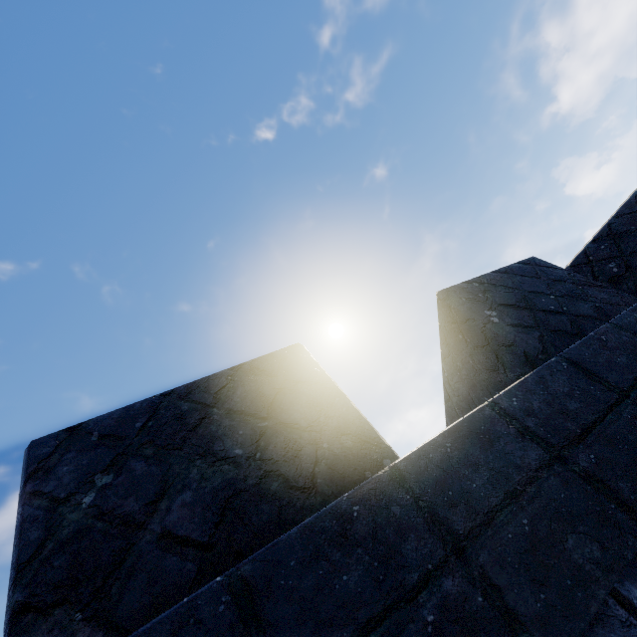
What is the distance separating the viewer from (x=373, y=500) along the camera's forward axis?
94 cm

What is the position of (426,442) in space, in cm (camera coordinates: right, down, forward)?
(38, 43, 111)

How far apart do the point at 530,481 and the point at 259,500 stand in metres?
0.93

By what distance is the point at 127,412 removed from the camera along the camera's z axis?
1.48 m

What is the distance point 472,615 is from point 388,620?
0.20m

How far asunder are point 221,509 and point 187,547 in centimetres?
15

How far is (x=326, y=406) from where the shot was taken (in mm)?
1548

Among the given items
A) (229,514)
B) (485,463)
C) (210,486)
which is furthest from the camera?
(210,486)

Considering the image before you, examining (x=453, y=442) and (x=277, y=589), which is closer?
(x=277, y=589)

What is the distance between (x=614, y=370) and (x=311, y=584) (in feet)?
5.06

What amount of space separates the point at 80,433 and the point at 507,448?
5.61 feet

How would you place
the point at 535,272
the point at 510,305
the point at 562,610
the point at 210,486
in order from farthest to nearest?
the point at 535,272 > the point at 510,305 > the point at 210,486 > the point at 562,610

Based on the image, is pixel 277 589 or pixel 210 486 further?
pixel 210 486

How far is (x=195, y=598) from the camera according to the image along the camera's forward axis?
75cm

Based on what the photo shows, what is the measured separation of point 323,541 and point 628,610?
0.74 metres

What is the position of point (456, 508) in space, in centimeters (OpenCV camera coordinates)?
(40, 55, 93)

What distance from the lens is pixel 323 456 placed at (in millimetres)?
1342

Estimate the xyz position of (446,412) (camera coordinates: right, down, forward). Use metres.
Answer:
(1.11, 0.82, 2.77)

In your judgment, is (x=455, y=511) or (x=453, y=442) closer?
(x=455, y=511)

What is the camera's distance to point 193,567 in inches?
40.2

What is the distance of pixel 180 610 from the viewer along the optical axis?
0.73m

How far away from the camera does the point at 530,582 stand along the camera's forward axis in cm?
80

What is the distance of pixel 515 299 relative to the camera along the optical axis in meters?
2.41
